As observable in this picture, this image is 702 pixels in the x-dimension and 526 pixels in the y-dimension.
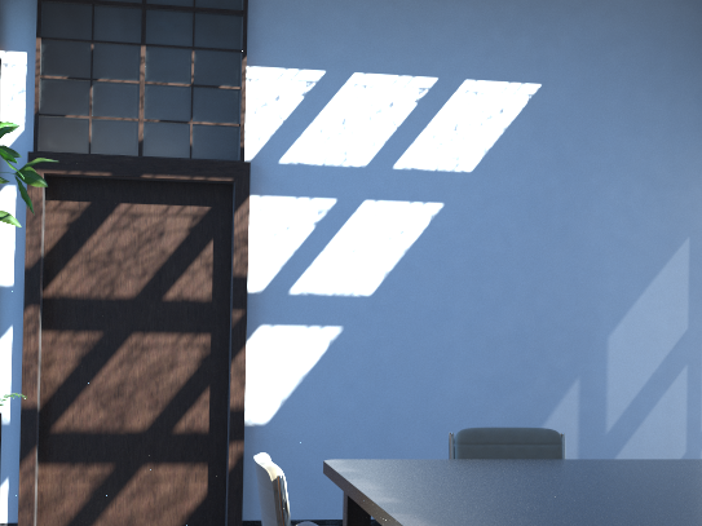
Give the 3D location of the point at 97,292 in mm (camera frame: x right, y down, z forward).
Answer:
(-1637, 194, 7424)

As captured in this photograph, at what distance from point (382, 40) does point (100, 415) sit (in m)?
3.11

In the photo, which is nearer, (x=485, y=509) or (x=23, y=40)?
(x=485, y=509)

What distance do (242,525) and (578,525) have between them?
14.7 ft

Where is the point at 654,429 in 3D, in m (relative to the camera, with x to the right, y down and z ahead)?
(2.13, 1.17, 7.96)

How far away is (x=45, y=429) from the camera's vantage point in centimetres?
733

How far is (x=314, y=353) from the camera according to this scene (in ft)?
24.9

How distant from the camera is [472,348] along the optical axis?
777 cm

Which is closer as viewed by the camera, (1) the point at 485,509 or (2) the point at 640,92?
(1) the point at 485,509

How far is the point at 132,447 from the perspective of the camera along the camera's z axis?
7.41 meters

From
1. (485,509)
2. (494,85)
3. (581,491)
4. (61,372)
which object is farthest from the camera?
(494,85)

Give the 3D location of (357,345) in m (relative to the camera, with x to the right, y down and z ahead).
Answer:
(0.04, 0.55, 7.64)

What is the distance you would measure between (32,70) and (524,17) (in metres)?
3.31

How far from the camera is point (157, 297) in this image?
7.49 metres

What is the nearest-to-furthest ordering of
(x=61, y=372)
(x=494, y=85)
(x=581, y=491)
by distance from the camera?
(x=581, y=491), (x=61, y=372), (x=494, y=85)

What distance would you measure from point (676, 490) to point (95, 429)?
171 inches

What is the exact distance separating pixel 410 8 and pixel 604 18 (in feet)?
4.55

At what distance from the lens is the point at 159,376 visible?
24.5 feet

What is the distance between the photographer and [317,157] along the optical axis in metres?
7.66

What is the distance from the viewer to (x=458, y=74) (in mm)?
7850

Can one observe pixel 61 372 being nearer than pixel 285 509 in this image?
No

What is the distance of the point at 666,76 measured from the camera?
8106 millimetres

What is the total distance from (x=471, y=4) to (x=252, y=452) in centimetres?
337
